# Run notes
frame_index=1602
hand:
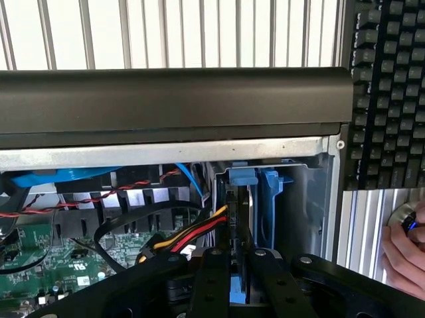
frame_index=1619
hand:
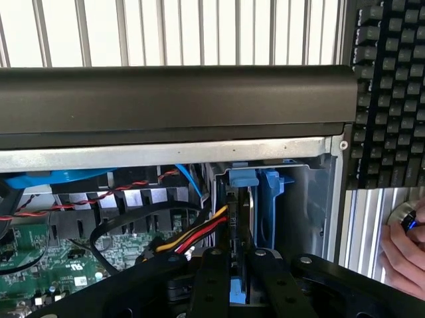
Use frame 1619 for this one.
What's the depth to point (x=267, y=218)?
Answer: About 19.9 cm.
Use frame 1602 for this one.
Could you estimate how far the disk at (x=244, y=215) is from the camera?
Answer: About 17.0 cm.
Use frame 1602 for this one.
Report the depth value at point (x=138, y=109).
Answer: About 13.0 cm.
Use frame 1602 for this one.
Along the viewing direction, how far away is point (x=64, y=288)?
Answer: About 30.9 cm.
